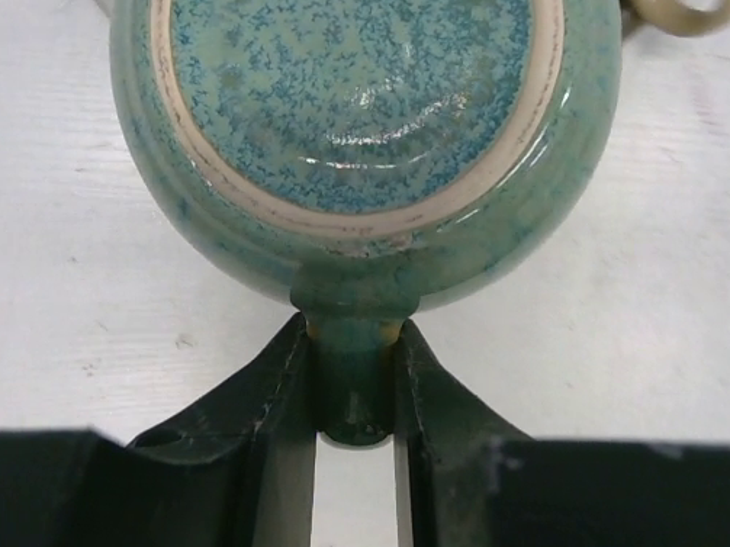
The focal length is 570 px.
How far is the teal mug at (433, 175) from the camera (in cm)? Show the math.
Physical span ≈ 8.8 cm
Endpoints: (142, 175), (591, 175)
Apparent span = 591 − 142 = 449 px
Depth = focal length × physical span ÷ apparent span = 570 × 8.8 ÷ 449 = 11.2 cm
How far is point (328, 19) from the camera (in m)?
0.103
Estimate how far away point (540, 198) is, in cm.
10.7
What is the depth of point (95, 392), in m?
0.237
